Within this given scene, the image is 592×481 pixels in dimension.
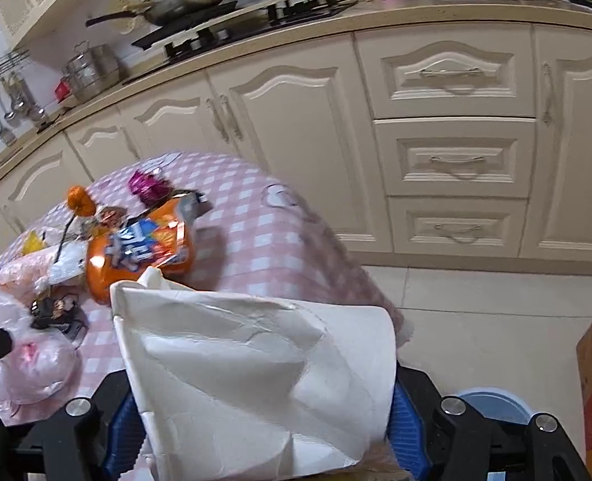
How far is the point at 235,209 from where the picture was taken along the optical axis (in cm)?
29.6

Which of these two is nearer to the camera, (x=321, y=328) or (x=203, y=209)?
(x=321, y=328)

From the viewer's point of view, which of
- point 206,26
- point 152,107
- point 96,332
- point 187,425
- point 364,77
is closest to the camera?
point 187,425

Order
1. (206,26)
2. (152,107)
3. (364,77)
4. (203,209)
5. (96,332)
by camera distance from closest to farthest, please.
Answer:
(96,332)
(203,209)
(364,77)
(206,26)
(152,107)

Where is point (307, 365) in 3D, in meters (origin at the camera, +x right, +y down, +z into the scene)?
(0.004, 0.036, 0.096)

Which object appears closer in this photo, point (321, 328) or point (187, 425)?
point (187, 425)

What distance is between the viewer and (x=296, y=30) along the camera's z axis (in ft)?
2.245

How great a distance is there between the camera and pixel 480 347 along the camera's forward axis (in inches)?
32.58

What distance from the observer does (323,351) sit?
0.099 meters

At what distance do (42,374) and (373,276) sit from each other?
105.0 centimetres

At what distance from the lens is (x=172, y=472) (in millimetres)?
74

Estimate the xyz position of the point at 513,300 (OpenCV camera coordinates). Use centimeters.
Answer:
(66.2, 17.5, 89.0)

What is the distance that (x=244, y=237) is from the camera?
0.857 ft

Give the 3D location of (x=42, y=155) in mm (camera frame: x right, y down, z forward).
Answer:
(-1013, -358, 1095)

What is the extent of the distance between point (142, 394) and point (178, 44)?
128.0 centimetres

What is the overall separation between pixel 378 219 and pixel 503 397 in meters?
0.623

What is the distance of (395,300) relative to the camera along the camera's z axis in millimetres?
1036

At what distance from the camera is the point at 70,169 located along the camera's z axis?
4.012 ft

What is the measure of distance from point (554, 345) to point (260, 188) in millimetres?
937

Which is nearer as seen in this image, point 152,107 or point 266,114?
point 266,114

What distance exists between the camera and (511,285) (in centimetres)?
92.9

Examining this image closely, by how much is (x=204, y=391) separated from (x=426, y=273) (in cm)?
108.4

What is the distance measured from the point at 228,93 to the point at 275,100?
0.136 metres
